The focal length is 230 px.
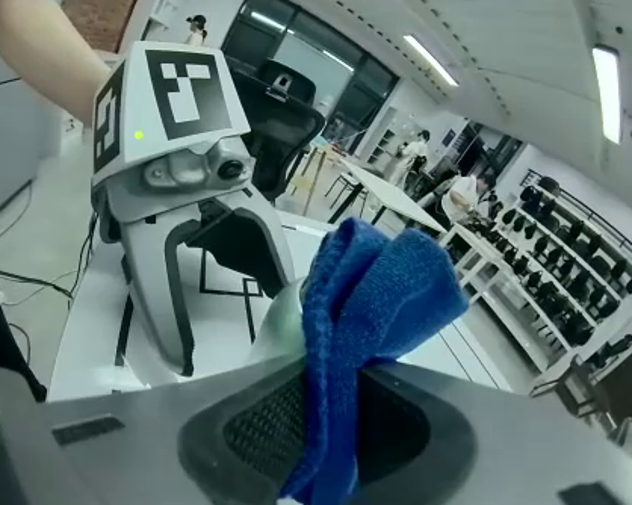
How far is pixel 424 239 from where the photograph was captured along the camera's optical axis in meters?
0.089

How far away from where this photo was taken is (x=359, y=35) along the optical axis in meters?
3.187

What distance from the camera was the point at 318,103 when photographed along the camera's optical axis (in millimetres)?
4100

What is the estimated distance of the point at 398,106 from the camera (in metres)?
4.115

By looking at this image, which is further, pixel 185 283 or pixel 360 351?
pixel 185 283

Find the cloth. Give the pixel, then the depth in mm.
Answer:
(366, 315), 82 mm

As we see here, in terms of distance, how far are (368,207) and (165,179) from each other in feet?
10.716

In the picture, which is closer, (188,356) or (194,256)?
(188,356)

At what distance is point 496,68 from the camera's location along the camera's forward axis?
196.4cm

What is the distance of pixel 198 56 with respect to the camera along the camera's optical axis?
0.108m

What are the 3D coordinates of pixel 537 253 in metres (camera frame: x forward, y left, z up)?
(2.178, -2.848, -0.034)

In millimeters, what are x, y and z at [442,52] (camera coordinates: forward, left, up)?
(2426, -1854, 3044)

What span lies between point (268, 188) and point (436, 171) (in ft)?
17.623

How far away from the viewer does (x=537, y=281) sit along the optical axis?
210.8cm

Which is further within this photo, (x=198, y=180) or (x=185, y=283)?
(x=185, y=283)

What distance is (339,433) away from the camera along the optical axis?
0.079 m

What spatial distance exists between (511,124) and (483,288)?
3.196 m

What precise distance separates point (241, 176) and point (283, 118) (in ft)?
3.272
